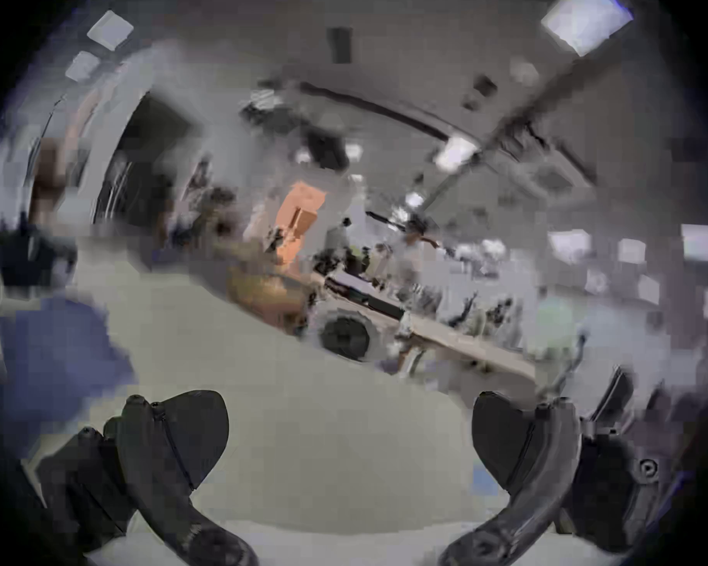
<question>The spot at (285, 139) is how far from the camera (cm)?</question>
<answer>The spot at (285, 139) sits about 518.6 cm away.</answer>
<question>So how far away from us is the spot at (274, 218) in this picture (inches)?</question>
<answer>Depth: 246.1 in.</answer>
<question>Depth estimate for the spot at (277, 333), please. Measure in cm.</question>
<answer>It's 99.4 cm away.</answer>
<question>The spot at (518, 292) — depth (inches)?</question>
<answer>Estimated at 206.6 in.</answer>
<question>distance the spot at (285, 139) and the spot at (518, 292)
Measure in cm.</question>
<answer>That's roughly 802.6 cm.</answer>
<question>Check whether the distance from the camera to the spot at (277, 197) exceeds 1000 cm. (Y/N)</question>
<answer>N.</answer>
